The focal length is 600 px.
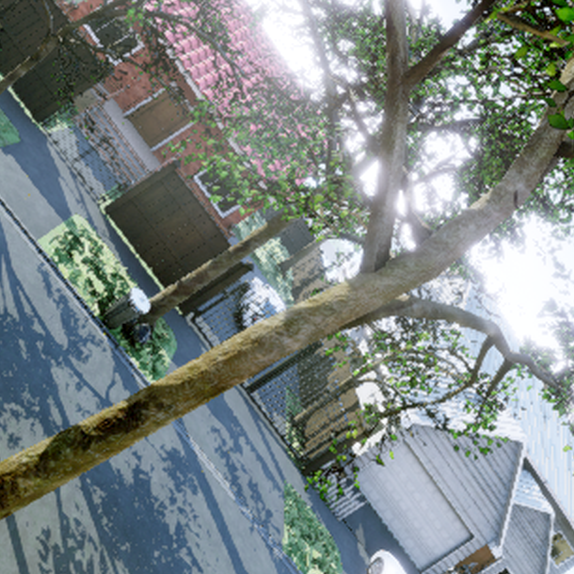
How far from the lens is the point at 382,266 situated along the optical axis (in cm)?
628

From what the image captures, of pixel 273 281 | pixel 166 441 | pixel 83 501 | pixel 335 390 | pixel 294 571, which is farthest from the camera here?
pixel 273 281

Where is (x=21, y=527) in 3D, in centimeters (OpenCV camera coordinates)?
(-371, 326, 981)

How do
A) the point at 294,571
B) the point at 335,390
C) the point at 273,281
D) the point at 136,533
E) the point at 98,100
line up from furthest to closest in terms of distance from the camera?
the point at 273,281 > the point at 335,390 > the point at 98,100 > the point at 294,571 > the point at 136,533

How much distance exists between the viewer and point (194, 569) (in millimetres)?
13149

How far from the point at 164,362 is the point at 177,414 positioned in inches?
414

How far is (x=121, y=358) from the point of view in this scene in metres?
14.9

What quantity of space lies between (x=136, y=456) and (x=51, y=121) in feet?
34.3

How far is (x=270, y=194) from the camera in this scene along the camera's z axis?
31.4 ft

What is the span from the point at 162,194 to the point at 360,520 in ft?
43.9

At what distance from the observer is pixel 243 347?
20.3ft

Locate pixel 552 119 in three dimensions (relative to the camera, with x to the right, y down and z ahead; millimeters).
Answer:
(1641, -1032, 3463)

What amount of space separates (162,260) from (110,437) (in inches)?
559

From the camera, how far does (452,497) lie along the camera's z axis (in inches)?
945

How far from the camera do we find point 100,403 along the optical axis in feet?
43.2

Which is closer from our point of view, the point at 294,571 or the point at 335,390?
the point at 294,571

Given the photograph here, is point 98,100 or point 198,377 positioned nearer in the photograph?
point 198,377

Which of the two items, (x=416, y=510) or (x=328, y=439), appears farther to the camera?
(x=416, y=510)

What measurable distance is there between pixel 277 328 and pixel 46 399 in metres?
7.05

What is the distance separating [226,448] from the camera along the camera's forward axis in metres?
17.2

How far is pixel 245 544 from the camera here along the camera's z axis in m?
15.5

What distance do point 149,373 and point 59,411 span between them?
3926mm

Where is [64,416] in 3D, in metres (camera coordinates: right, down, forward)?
(-3.93, 2.17, 11.93)
